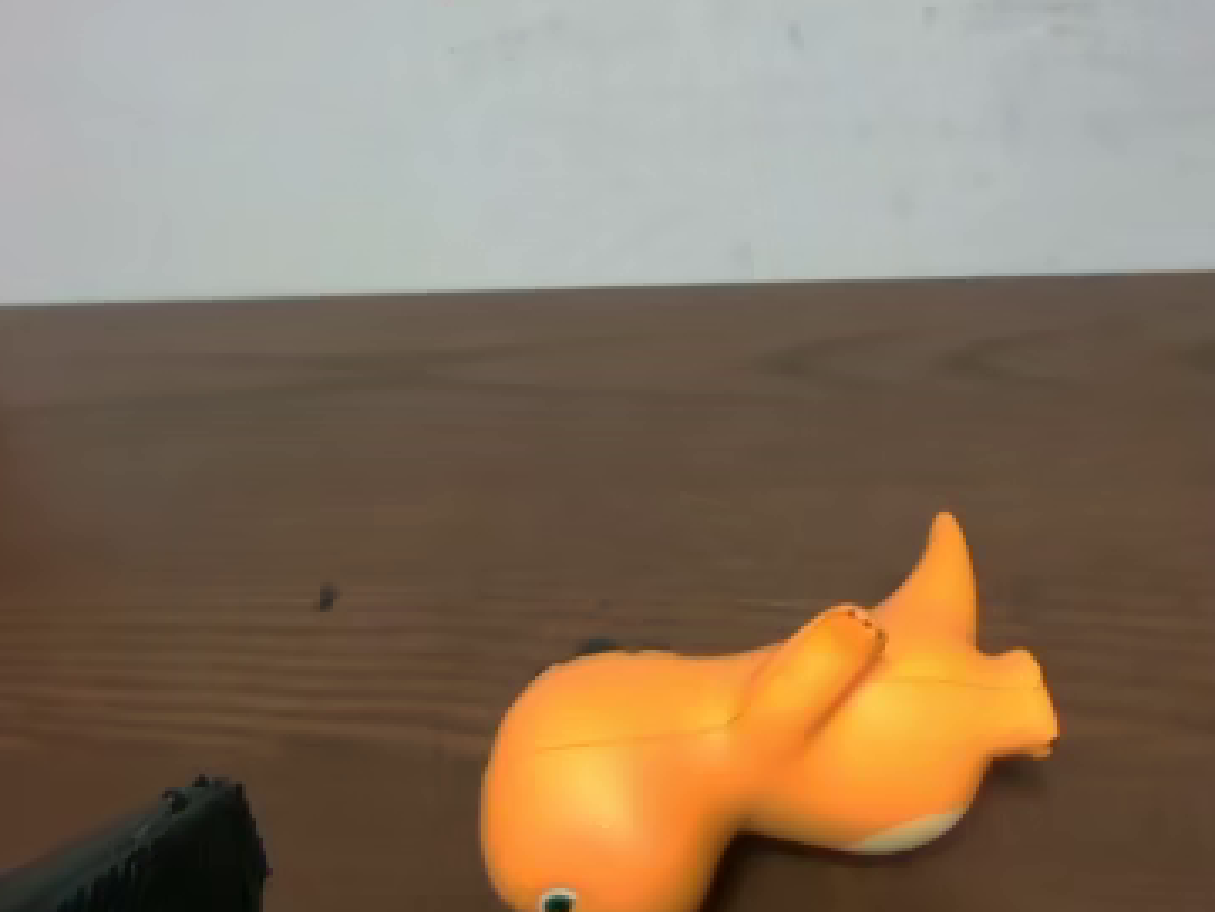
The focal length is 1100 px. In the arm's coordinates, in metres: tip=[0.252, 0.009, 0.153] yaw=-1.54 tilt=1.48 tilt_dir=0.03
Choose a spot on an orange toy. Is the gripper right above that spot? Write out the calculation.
Orange toy: pixel (822, 738)
Where the gripper would land: below the picture
Error right in the picture ≈ 0.011 m
Error up in the picture ≈ 0.117 m
Picture right, in the arm's axes = (cos(yaw), sin(yaw)) = (cos(-1.54), sin(-1.54)) = (0.031, -1.000)
Picture up, in the arm's axes = (-sin(yaw), cos(yaw)) = (1.000, 0.031)
Move = error right · picture right + error up · picture up = 0.011 · (0.031, -1.000) + 0.117 · (1.000, 0.031) = (0.117, -0.007) m
New position = tip + move = (0.252, 0.009) + (0.117, -0.007) = (0.369, 0.002) m
Distance to move = √(0.117² + (-0.007)²) = 0.117 m
Lined up (within 0.02 m)? 0.117 ≥ 0.02, so no
